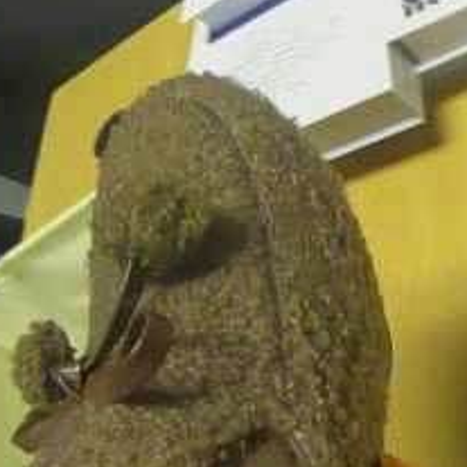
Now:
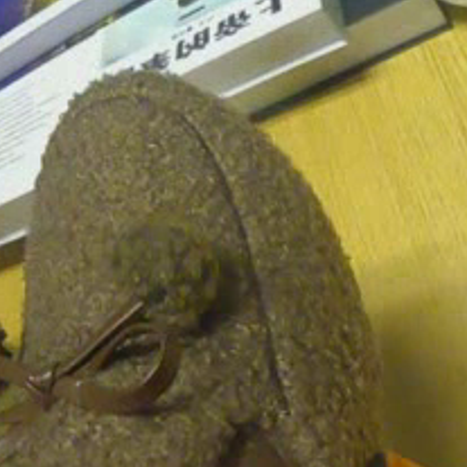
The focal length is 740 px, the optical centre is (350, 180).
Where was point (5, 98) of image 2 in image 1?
[265, 25]
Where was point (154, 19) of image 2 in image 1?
out of view
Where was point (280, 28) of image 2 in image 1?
out of view
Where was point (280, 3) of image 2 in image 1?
out of view
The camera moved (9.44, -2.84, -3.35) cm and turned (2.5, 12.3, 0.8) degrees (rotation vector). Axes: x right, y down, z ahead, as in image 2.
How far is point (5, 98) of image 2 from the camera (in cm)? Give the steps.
In image 1: (265, 25)
Lens distortion: too large to triangulate
Estimated depth ≈ 48.9 cm
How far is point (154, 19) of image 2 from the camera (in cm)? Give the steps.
In image 1: out of view, so can't triangulate
Estimated depth ≈ 45.0 cm
